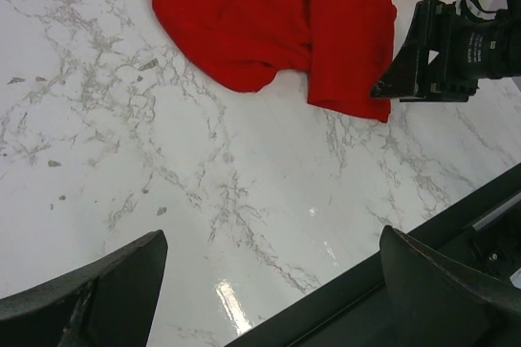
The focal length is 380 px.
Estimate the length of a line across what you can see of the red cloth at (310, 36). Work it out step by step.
True size ≈ 30.3 cm
Opposite edges: (165, 28), (392, 42)
Apparent size = √((392 − 165)² + (42 − 28)²) = 227 px
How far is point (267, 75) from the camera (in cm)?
45.8
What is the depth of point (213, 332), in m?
0.342
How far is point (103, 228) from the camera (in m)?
0.336
